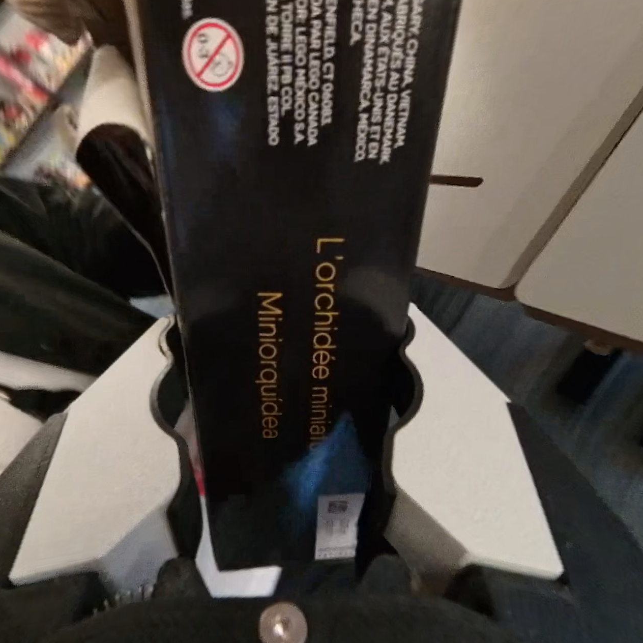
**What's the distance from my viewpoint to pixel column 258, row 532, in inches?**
5.1 in

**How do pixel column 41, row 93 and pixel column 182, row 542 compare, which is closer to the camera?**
Pixel column 182, row 542

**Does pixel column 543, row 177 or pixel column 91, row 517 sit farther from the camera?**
Pixel column 543, row 177

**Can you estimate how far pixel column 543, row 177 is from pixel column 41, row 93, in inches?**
144.1 in

